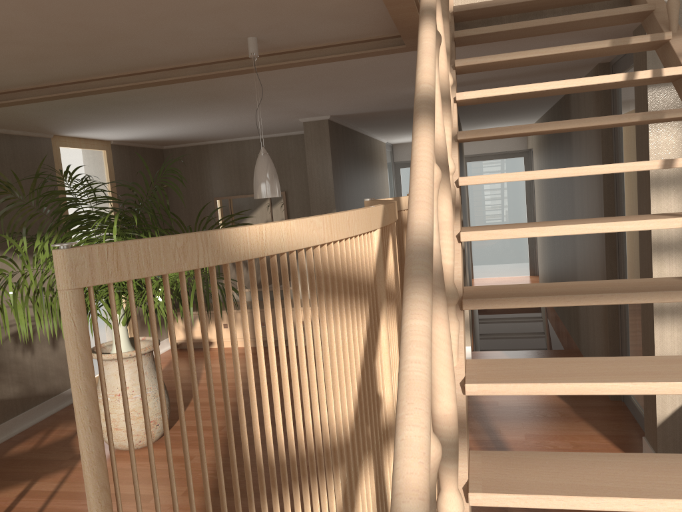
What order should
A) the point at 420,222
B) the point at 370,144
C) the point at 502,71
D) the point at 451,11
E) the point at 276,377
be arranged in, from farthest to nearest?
the point at 370,144 → the point at 502,71 → the point at 451,11 → the point at 276,377 → the point at 420,222

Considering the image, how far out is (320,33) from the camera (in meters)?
2.97

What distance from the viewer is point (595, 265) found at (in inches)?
181

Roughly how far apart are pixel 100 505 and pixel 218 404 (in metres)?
4.36

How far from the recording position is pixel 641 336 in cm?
375

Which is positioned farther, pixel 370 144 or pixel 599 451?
pixel 370 144

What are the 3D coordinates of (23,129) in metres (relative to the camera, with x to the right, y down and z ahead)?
(-2.60, -1.03, 4.84)

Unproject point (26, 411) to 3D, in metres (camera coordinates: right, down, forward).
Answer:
(-2.56, 1.27, 4.82)

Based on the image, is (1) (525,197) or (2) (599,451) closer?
(2) (599,451)

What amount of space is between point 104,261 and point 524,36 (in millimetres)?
2635

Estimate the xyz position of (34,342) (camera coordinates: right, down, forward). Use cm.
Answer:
(-257, 72, 495)

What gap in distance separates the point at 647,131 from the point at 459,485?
7.96ft

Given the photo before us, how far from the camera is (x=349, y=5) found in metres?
2.56

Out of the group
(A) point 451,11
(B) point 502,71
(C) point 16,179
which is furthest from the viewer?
(B) point 502,71

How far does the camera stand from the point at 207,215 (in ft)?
23.6

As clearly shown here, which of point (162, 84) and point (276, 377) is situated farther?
point (162, 84)

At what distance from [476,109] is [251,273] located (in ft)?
18.4

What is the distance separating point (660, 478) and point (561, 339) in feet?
19.3

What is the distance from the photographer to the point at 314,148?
570 cm

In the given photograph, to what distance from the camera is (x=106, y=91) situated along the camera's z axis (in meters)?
3.57

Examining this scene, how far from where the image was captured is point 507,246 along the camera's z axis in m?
9.98

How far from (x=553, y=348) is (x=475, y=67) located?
877cm

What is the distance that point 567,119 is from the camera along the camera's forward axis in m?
5.48
